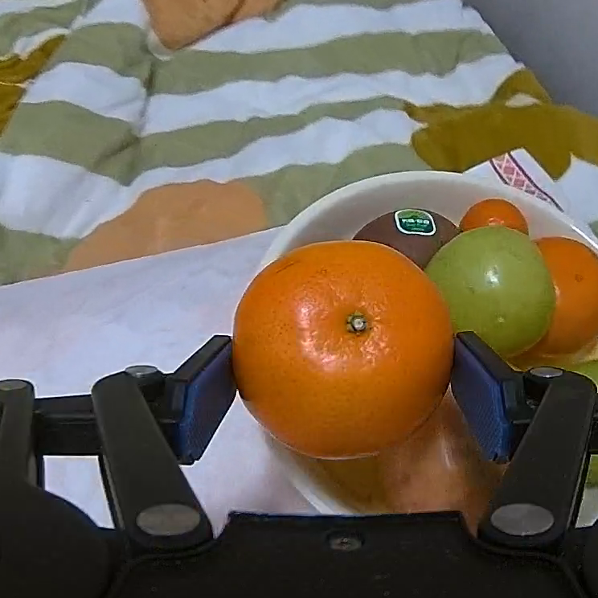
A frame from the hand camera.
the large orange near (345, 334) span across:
5 cm.
